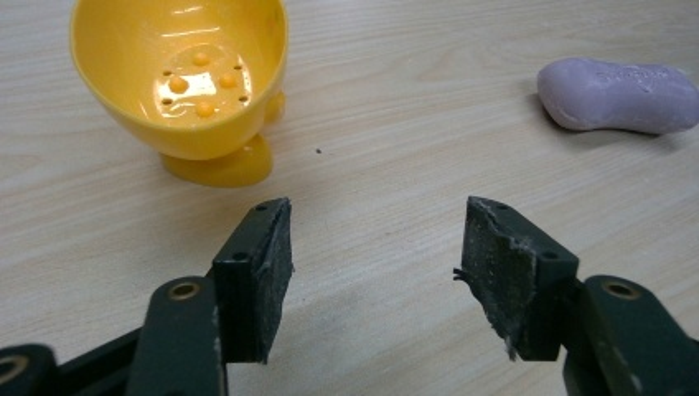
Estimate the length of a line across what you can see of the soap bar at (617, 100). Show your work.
True size ≈ 3.9 cm
Opposite edges: (616, 129), (619, 63)
Size in the image = √((619 - 616)² + (129 - 63)²) = 66 px
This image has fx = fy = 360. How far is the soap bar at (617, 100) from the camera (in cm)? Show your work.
Depth = focal length × true size / size in the image = 360 × 3.9 / 66 = 21.3 cm
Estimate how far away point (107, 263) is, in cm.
13.2
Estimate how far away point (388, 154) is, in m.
0.185
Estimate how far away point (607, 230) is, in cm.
18.1
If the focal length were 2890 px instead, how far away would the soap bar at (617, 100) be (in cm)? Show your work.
Depth = focal length × true size / size in the image = 2890 × 3.9 / 66 = 170.8 cm
